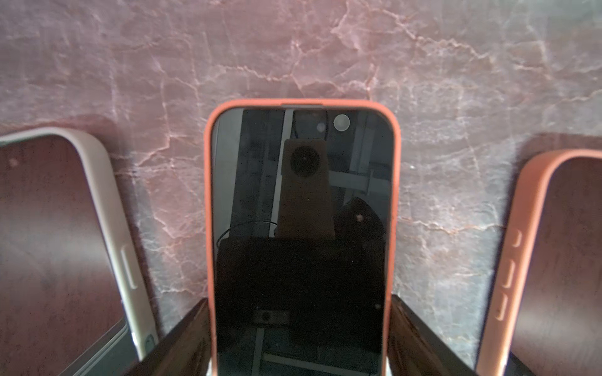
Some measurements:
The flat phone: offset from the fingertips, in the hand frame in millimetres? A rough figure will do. right 1; up 36; forward 6
